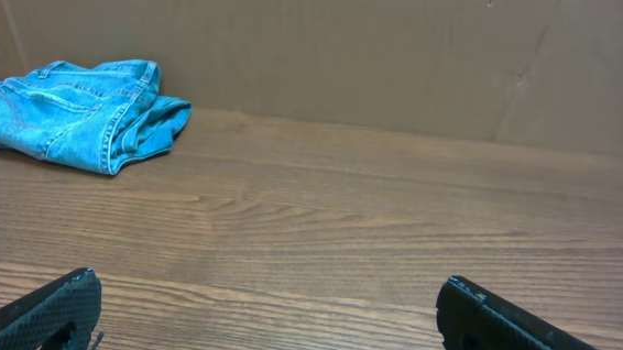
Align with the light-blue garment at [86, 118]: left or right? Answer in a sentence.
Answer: To reach the light-blue garment at [86, 118], the hand has to go left.
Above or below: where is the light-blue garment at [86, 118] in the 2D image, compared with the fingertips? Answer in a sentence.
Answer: The light-blue garment at [86, 118] appears above the fingertips in the 2D image.
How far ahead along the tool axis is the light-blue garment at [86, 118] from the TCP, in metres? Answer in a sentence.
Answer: Along the gripper's pointing direction, the light-blue garment at [86, 118] lies ahead of the fingertips by 0.351 metres.
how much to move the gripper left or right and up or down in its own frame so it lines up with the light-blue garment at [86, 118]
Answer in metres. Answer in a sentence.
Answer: To line the gripper up with the light-blue garment at [86, 118] in its own frame, it should move 0.232 metres left and 0.073 metres down.
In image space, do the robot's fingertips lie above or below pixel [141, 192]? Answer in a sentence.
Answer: The robot's fingertips appear below pixel [141, 192] in the image.
